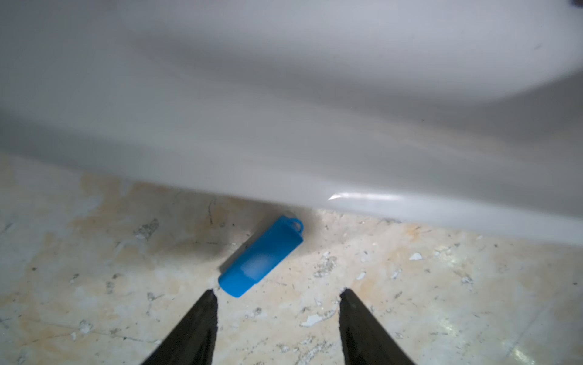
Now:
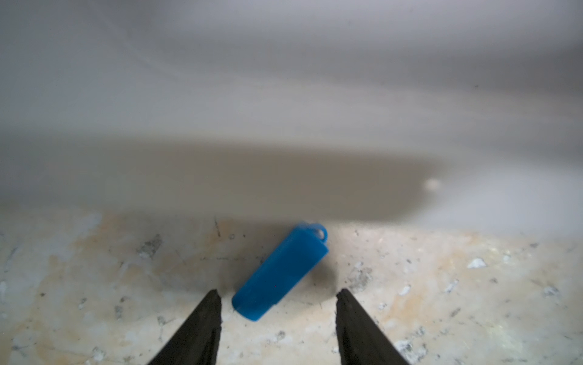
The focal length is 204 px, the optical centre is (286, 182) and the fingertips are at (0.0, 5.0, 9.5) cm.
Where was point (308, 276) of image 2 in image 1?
[284, 261]
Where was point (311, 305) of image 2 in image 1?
[285, 286]
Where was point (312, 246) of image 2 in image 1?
[290, 236]
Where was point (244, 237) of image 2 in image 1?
[233, 225]
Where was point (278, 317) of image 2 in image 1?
[256, 295]
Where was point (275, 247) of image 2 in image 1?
[259, 235]
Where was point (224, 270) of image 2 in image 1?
[213, 253]
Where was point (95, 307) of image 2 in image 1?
[86, 283]
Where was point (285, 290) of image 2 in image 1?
[265, 272]
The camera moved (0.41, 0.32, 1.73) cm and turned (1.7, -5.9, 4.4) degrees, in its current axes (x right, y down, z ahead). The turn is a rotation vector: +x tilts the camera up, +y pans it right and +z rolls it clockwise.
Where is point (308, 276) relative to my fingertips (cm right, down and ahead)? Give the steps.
In image 1: (284, 261)
Lens distortion: small
Without the rotation = (284, 261) rotated by (-1.7, 5.9, -4.4) degrees = (312, 268)
Shift in y = 268 - 276 = -8 px, too small to triangulate
Depth ≈ 9.8 cm
Right of the camera ≈ 1.1 cm
Down from the camera ≈ 4.2 cm
From the fingertips = (right, down, depth) - fingertips = (1.1, 4.2, 9.8) - (0.0, 5.0, 9.5) = (1.1, -0.8, 0.3) cm
Between the fingers? maybe
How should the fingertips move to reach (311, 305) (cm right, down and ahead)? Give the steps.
In image 1: (285, 286)
Lens distortion: small
Without the rotation = (285, 286) rotated by (-1.7, 5.9, -4.4) degrees = (315, 293)
Shift in y = 293 - 305 = -12 px
Pixels from centre = 293 - 182 = 111 px
Depth = (focal length · move down - pixels from centre · move ahead) / shift = (204 · 0.32 - 111 · 1.73) / (-12) = (65.28 - 192.03) / (-12) = -126.75 / (-12) = 10.6 cm
Right of the camera ≈ 1.3 cm
Down from the camera ≈ 6.0 cm
From the fingertips = (right, down, depth) - fingertips = (1.3, 6.0, 10.6) - (0.0, 5.0, 9.5) = (1.3, 1.0, 1.1) cm
Between the fingers? maybe
